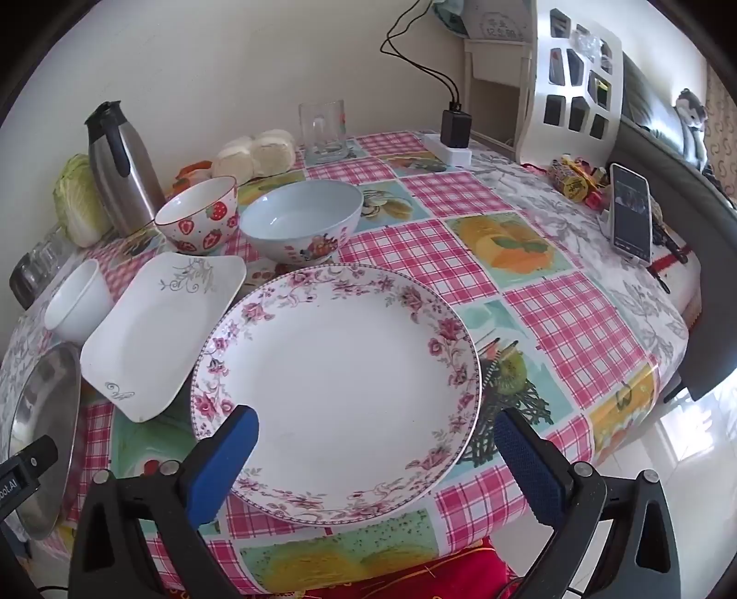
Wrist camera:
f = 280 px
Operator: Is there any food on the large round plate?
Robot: No, the large round plate is empty.
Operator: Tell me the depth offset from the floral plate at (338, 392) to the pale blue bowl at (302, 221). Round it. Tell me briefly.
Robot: It's 9 centimeters farther away.
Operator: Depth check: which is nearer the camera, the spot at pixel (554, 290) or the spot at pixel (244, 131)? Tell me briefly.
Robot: It looks like the spot at pixel (554, 290) is nearer.
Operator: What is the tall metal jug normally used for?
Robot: Holding and pouring drinks
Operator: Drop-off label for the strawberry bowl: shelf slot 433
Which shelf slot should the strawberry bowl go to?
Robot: Shelf slot 433
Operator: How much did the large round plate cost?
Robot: Can't tell from the photo
